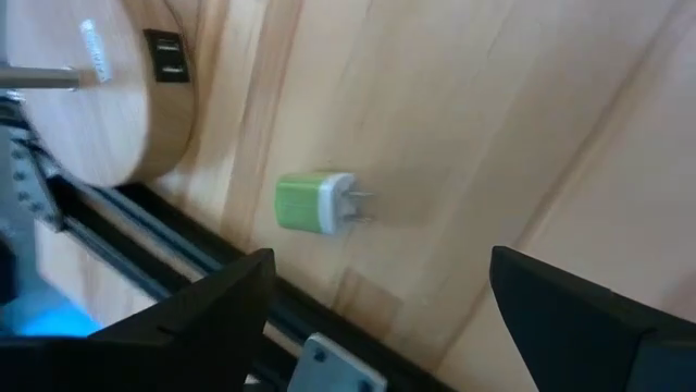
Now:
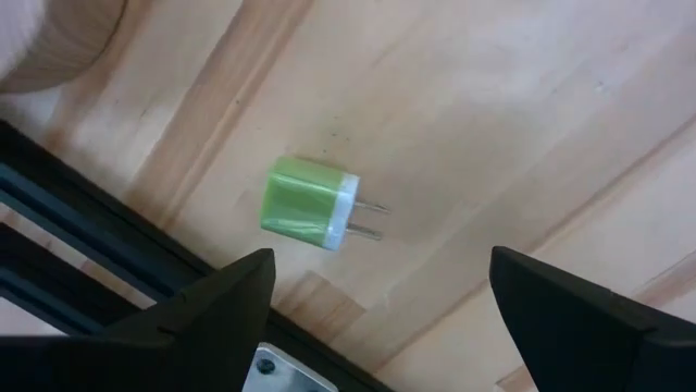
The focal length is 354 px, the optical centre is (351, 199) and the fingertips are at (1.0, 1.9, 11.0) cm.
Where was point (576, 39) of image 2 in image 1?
out of view
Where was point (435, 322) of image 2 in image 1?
[473, 311]
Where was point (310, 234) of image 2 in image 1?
[310, 224]
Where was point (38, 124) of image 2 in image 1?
[172, 193]
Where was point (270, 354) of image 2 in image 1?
[320, 344]
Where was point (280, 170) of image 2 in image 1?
[282, 180]
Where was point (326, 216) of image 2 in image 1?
[315, 206]
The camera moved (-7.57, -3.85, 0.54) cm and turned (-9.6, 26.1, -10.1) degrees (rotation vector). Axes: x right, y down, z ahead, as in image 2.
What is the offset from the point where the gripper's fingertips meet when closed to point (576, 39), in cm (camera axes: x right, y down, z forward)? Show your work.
Same point in image 1: out of view, so can't triangulate
Depth ≈ 13.0 cm
Right of the camera = (x - centre x) · depth / focal length = (576 - 351) · 13.0 / 354 = 8.3 cm
Down from the camera = (y - centre y) · depth / focal length = (39 - 199) · 13.0 / 354 = -5.9 cm
From the fingertips = (right, down, depth) - fingertips = (8.3, -5.9, 13.0) - (1.0, 1.9, 11.0) = (7.3, -7.8, 2.0) cm
Is that point where the fingertips would close? no
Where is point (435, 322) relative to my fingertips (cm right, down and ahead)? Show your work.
Same point in image 1: (473, 311)
Lens distortion: small
Corrected for the turn = (473, 311) rotated by (9.6, -26.1, 10.1) degrees = (291, 249)
Parallax in x = 291 - 435 = -144 px
Pixels from centre = 291 - 351 = -60 px
Depth = (focal length · move right - pixels from centre · move ahead) / parallax = (354 · (-7.57) - (-60) · 0.54) / (-144) = (-2679.78 - (-32.4)) / (-144) = -2647.38 / (-144) = 18.4 cm
Right of the camera = (x - centre x) · depth / focal length = (435 - 351) · 18.4 / 354 = 4.4 cm
Down from the camera = (y - centre y) · depth / focal length = (322 - 199) · 18.4 / 354 = 6.4 cm
From the fingertips = (right, down, depth) - fingertips = (4.4, 6.4, 18.4) - (1.0, 1.9, 11.0) = (3.4, 4.5, 7.4) cm
Is that point where the fingertips would close? no
